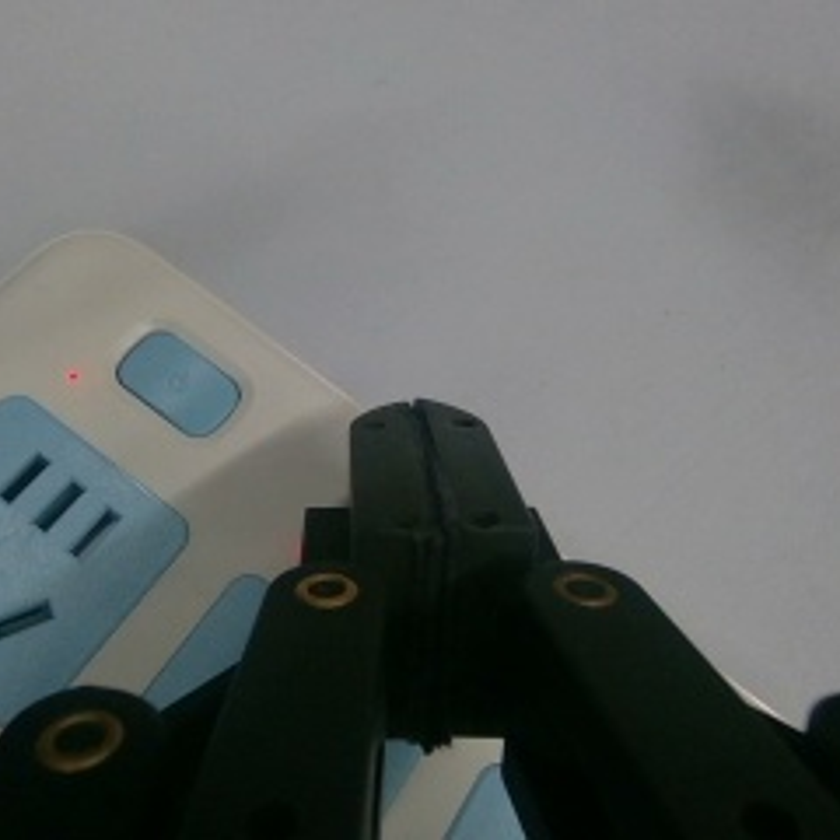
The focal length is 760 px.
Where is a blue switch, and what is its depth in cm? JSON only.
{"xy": [180, 379], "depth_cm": 11.4}
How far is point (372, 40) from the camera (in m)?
0.189
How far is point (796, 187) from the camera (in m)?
0.198
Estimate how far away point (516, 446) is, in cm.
15.4
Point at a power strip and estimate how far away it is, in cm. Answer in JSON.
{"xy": [22, 540], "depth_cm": 10.1}
